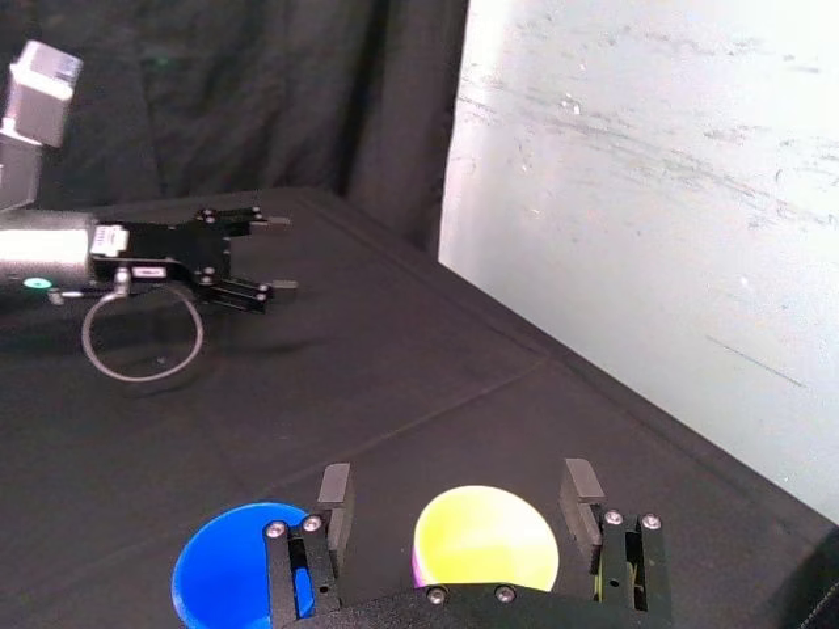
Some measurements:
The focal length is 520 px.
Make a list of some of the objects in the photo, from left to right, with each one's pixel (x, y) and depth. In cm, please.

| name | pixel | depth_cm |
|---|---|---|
| blue cup | [219, 578] | 24.4 |
| yellow cup | [467, 533] | 27.4 |

